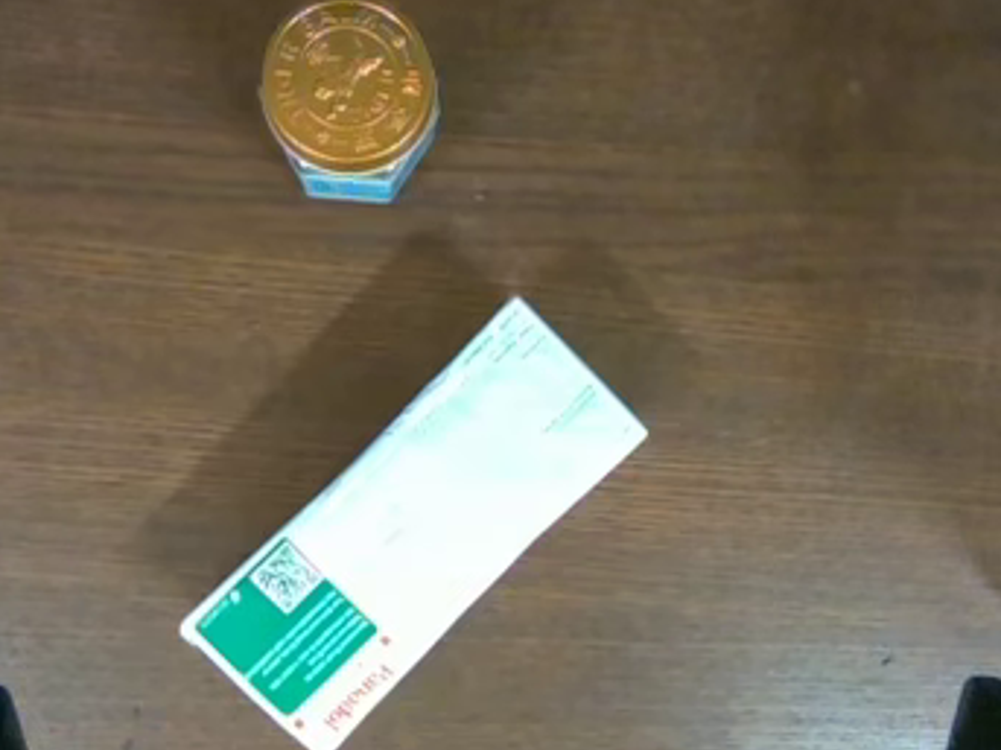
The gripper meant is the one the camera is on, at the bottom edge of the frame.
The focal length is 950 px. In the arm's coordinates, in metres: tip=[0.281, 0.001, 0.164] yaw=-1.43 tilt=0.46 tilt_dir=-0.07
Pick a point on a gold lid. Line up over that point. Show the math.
Gold lid: at (348, 86)
Where the gripper would land: (435, 528)
Gap right in the image ≈ -0.022 m
Gap up in the image ≈ 0.104 m
Image right, in the arm's axes = (cos(yaw), sin(yaw)) = (cos(-1.43), sin(-1.43)) = (0.140, -0.990)
Image up, in the arm's axes = (-sin(yaw), cos(yaw)) = (0.990, 0.140)
Move = gap right · image right + gap up · image up = -0.022 · (0.140, -0.990) + 0.104 · (0.990, 0.140) = (0.100, 0.036) m
Target = tip + move = (0.281, 0.001) + (0.100, 0.036) = (0.381, 0.037) m
Length of the move = √(0.100² + 0.036²) = 0.106 m
Lined up already (within 0.02 m)? 0.106 ≥ 0.02, so no
